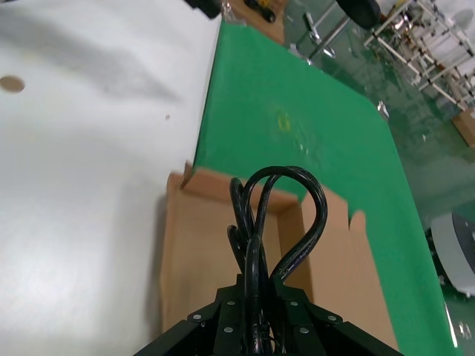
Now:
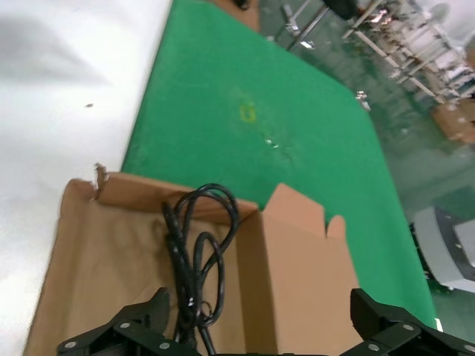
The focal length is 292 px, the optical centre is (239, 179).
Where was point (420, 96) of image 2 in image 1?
[441, 103]
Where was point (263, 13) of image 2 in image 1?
[286, 21]
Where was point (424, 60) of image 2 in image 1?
[446, 66]
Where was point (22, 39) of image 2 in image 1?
[120, 66]
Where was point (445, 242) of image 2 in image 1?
[462, 248]
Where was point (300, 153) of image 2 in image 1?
[327, 157]
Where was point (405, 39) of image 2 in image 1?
[427, 46]
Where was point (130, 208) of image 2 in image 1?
[203, 196]
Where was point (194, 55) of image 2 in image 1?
[240, 74]
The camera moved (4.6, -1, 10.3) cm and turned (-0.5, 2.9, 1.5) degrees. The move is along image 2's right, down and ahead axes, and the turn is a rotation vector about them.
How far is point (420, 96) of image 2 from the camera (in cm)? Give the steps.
Same point in image 1: (441, 103)
Lens distortion: small
Corrected for the turn = (441, 103) rotated by (0.5, -2.9, -1.5) degrees = (418, 98)
Shift in x = 418 − 420 = -2 px, too small to triangulate
Depth ≈ 449.5 cm
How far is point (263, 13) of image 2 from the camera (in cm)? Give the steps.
Same point in image 1: (286, 21)
Lens distortion: small
Corrected for the turn = (286, 21) rotated by (0.5, -2.9, -1.5) degrees = (267, 18)
Shift in y = 18 − 13 = 5 px, too small to triangulate
Depth ≈ 277.5 cm
